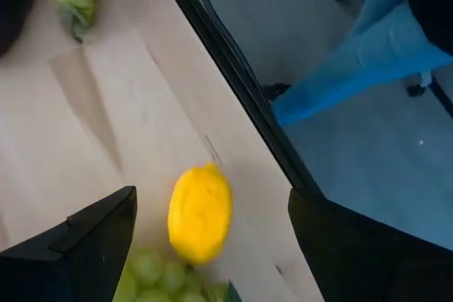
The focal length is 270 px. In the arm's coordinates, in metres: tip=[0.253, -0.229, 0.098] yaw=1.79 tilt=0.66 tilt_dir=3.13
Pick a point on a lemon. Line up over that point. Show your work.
Lemon: at (200, 213)
Where the gripper would land: (190, 213)
Gap right in the picture ≈ 0.007 m
Gap up in the picture ≈ 0.000 m
Picture right, in the arm's axes = (cos(yaw), sin(yaw)) = (cos(1.79), sin(1.79)) = (-0.217, 0.976)
Picture up, in the arm's axes = (-sin(yaw), cos(yaw)) = (-0.976, -0.217)
Move = gap right × picture right + gap up × picture up = 0.007 × (-0.217, 0.976) + 0.000 × (-0.976, -0.217) = (-0.002, 0.007) m
New position = tip + move = (0.253, -0.229) + (-0.002, 0.007) = (0.251, -0.222) m
Distance to move = √((-0.002)² + 0.007²) = 0.007 m
Lined up already (within 0.02 m)? 0.007 < 0.02, so yes
